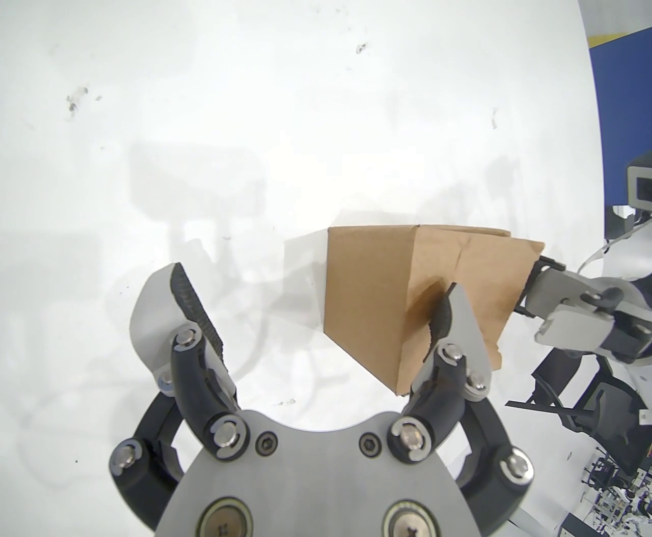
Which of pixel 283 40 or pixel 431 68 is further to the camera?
pixel 431 68

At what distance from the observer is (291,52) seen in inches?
5.71

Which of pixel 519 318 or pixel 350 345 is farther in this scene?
pixel 519 318

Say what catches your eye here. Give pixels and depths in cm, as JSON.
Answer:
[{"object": "carton", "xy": [367, 304], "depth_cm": 13.4}]

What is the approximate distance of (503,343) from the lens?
0.304m

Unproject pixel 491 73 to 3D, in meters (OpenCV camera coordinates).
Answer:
(0.170, -0.197, 0.220)

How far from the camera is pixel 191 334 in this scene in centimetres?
7.8

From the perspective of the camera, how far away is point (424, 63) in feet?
0.611

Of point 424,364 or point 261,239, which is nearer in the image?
point 424,364

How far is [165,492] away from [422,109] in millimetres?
267

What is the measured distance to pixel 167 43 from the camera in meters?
0.118

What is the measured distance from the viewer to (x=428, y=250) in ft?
0.353

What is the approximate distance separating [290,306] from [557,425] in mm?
4347

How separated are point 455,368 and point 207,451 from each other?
7.8 cm

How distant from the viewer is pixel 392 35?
0.561 ft

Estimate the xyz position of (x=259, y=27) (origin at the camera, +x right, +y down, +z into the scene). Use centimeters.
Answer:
(-3.4, -14.7, 13.5)

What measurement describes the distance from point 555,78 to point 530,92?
0.249ft

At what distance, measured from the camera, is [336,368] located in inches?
7.82
